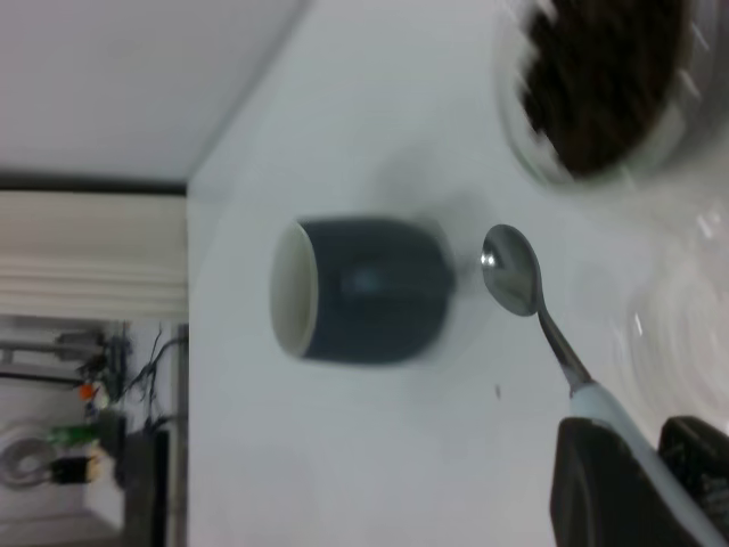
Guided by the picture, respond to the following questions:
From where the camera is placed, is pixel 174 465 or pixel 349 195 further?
pixel 174 465

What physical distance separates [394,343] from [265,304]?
1.048 ft

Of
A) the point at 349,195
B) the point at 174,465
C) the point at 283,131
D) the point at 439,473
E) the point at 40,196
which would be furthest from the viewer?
the point at 174,465

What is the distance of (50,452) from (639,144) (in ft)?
9.41

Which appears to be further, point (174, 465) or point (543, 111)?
point (174, 465)

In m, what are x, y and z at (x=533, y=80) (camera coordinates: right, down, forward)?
(0.062, -0.071, 0.248)

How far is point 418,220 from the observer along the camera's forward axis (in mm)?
447

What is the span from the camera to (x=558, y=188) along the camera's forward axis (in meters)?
0.23

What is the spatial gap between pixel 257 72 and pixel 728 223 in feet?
1.83

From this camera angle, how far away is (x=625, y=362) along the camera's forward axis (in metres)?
0.30

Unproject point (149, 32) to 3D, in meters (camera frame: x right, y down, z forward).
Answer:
(-0.193, -0.230, 0.649)

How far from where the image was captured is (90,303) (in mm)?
973

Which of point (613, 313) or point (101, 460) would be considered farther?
point (101, 460)

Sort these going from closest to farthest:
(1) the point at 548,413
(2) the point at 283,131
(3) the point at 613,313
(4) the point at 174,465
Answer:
(3) the point at 613,313, (1) the point at 548,413, (2) the point at 283,131, (4) the point at 174,465

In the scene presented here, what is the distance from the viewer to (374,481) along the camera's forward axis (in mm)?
491

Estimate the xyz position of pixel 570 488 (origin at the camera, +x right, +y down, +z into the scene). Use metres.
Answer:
(0.035, 0.034, 0.114)

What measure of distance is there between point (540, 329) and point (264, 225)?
0.42 m

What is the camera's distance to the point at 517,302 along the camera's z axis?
0.20m

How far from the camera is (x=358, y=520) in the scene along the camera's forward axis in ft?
1.68

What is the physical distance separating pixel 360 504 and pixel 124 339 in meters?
1.56

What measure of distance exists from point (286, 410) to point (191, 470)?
35.8 centimetres

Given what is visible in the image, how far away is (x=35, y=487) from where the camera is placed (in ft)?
8.87

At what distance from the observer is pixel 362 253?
38.3cm
